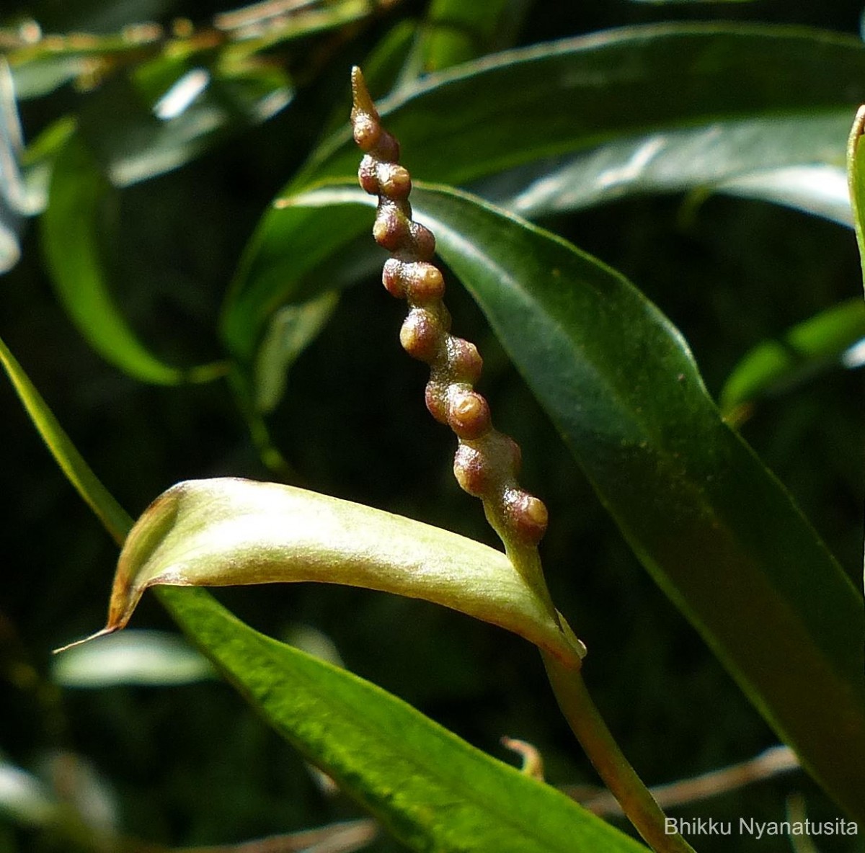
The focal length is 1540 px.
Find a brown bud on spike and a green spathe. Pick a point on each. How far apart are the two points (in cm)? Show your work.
Brown bud on spike: pixel (526, 516), depth ≈ 16.2 cm
Green spathe: pixel (321, 554), depth ≈ 16.4 cm
Offset in the image plane ≈ 2.2 cm
Depth offset = 16.4 - 16.2 = 0.2 cm
Straight-line distance = √(offset in the image plane² + depth offset²) = √(2.2² + 0.2²) = 2.2 cm
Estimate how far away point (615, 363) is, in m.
0.220
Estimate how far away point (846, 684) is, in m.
0.210
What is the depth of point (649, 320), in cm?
21.9
